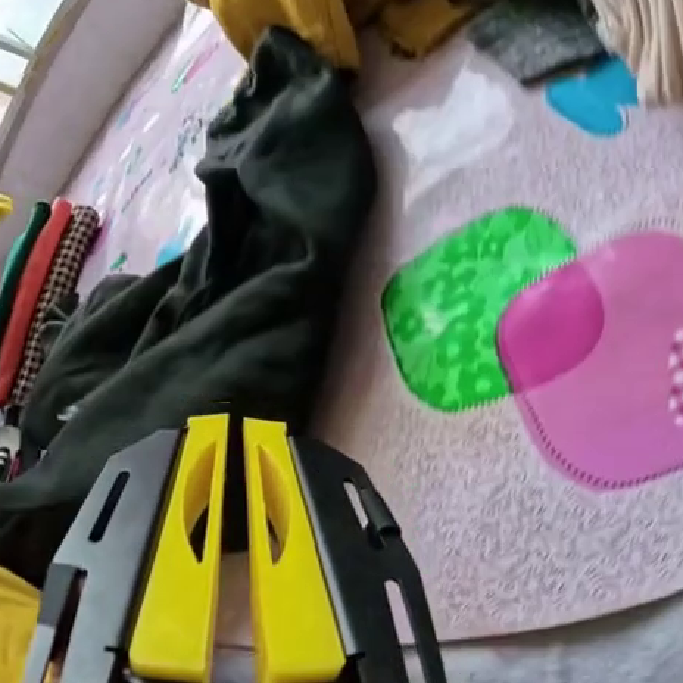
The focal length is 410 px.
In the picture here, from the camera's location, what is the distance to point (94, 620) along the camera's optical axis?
0.047 metres

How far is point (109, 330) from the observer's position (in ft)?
1.364

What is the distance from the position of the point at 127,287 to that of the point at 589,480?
478 mm

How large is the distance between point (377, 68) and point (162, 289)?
362mm

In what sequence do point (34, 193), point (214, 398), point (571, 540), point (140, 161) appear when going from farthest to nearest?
point (34, 193), point (140, 161), point (214, 398), point (571, 540)

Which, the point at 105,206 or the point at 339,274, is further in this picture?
the point at 105,206

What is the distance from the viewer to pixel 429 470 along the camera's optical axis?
0.811ft

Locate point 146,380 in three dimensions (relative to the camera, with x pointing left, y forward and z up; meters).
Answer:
(0.161, 0.313, -0.029)

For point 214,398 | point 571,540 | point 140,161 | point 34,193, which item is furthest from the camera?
point 34,193

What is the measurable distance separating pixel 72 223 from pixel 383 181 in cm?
92.6

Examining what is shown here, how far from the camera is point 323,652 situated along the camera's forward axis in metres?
0.054

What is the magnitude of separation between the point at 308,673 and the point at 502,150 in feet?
1.163

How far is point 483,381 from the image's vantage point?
0.251 metres

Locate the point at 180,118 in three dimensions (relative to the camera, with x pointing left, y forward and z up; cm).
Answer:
(32.9, 82.7, 52.2)

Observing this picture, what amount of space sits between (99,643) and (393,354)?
0.887 feet

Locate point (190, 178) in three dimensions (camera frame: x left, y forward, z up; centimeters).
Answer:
(24.2, 65.2, 28.8)

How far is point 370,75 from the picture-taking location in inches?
17.57

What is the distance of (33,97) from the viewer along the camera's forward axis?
153.6 centimetres

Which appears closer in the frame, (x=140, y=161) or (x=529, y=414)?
(x=529, y=414)

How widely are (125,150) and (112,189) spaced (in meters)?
0.186

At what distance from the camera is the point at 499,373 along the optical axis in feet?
0.811

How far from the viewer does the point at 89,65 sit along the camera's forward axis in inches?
60.97
